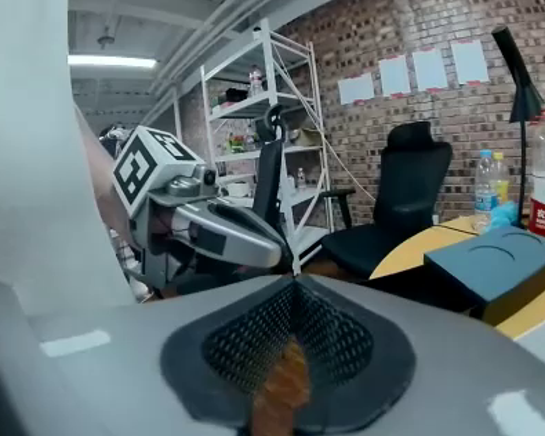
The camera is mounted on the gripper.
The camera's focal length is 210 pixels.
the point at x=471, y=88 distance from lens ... 0.79 m
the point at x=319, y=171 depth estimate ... 1.81 m
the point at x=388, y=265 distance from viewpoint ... 0.41 m
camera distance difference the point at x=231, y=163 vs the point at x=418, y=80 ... 1.72 m
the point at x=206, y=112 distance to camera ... 1.81 m
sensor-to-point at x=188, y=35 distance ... 2.15 m
